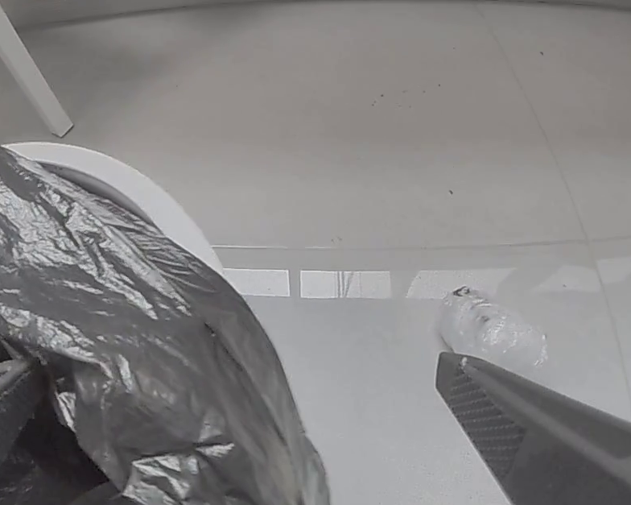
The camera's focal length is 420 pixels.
Which one is more distant from the lens: point 322,395 or point 595,202?
Point 595,202.
in the picture how much farther away point 461,72 is than point 318,309
Roughly 146 mm.
Find the distance between point 595,202 and point 420,124.
Roughly 222 mm.
Range to point 591,89?
Roughly 522 mm.
What's the depth to point 36,76?
Roughly 398 mm.
Estimate the camera's range to point 420,124.
Roughly 489 mm.
